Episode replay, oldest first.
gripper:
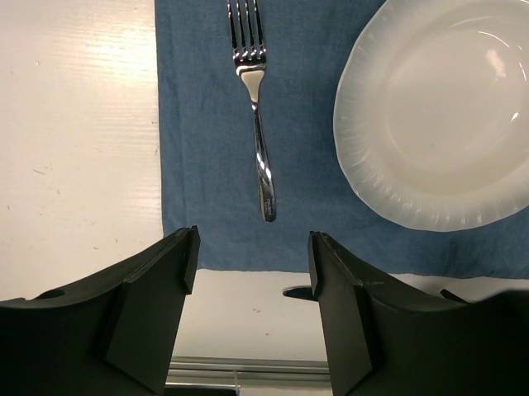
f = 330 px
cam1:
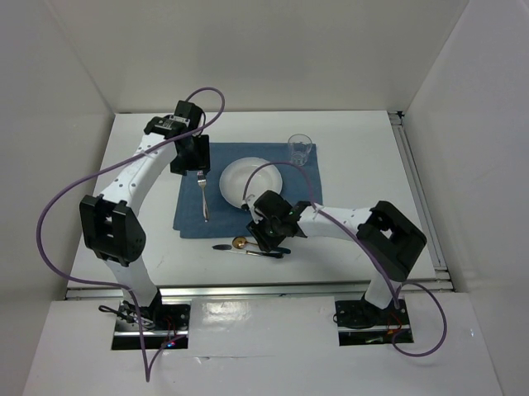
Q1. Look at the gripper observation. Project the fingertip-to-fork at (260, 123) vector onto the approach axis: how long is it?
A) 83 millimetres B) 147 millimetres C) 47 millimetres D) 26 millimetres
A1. B) 147 millimetres

